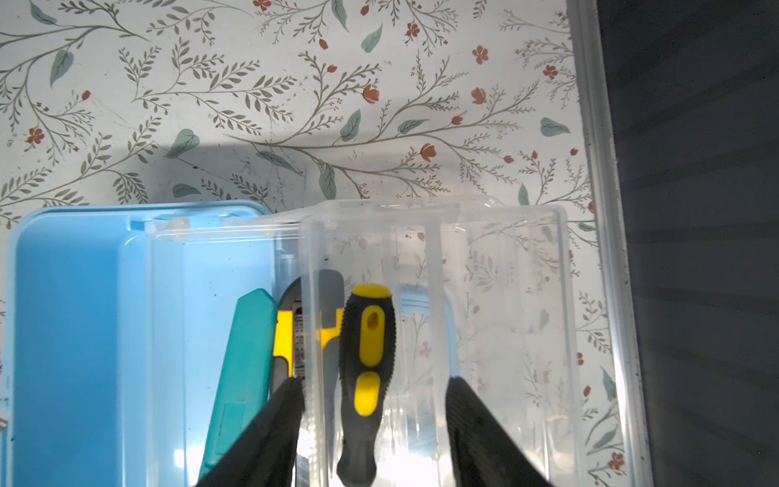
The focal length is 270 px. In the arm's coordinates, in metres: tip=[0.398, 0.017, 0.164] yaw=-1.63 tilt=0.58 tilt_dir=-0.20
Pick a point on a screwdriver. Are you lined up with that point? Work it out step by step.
Screwdriver: at (368, 333)
Going straight down, the gripper lands at: (368, 371)
Gap right in the image ≈ 0.000 m
Gap up in the image ≈ 0.014 m
Image right, in the arm's axes = (cos(yaw), sin(yaw)) = (cos(-1.63), sin(-1.63)) = (-0.059, -0.998)
Image up, in the arm's axes = (-sin(yaw), cos(yaw)) = (0.998, -0.059)
Move = gap right × image right + gap up × image up = 0.000 × (-0.059, -0.998) + 0.014 × (0.998, -0.059) = (0.014, -0.001) m
New position = tip + move = (0.398, 0.017) + (0.014, -0.001) = (0.412, 0.016) m
Length of the move = √(0.014² + (-0.001)²) = 0.014 m
Lined up (within 0.02 m)? 0.014 < 0.02, so yes
